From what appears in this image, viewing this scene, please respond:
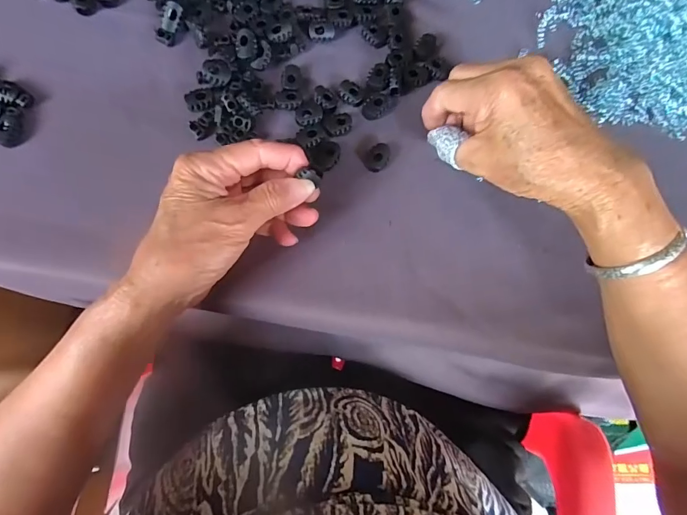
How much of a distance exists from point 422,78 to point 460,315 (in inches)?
7.71

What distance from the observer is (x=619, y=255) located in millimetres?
250

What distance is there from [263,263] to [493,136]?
18.0 centimetres

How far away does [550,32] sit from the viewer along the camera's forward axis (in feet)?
1.184

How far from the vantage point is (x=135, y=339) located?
218mm

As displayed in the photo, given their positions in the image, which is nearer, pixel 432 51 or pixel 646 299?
pixel 646 299

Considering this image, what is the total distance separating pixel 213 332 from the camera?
35.5cm

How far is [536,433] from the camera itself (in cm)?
38.3

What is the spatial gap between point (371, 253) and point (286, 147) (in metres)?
0.106

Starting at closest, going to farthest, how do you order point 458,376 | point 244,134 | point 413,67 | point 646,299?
point 646,299, point 244,134, point 413,67, point 458,376

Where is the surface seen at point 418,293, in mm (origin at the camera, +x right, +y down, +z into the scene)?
(57, 28, 309)

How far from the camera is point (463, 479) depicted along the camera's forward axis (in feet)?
0.989

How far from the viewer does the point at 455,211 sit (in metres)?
0.311

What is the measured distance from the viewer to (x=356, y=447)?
272 mm

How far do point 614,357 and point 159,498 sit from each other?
350 mm

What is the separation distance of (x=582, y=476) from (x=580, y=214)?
0.739ft

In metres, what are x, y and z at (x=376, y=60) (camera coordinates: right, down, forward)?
(0.027, -0.164, 0.329)

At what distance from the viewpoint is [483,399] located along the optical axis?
14.55 inches

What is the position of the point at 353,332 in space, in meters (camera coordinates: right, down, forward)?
(0.007, 0.059, 0.312)

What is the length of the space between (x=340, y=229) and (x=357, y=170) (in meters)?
0.049

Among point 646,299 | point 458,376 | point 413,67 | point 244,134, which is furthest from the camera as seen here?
point 458,376

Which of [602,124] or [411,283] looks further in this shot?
[602,124]

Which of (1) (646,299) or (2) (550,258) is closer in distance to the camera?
(1) (646,299)
